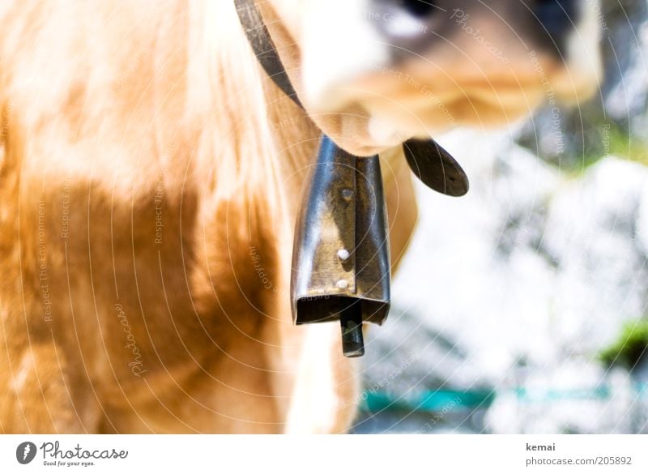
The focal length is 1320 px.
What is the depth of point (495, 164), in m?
1.741
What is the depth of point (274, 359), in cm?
137.3
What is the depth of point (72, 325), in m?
1.305
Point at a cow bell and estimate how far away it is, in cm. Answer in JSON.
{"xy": [343, 247], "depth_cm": 115.2}
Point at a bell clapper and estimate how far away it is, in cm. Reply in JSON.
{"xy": [351, 331], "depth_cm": 118.8}
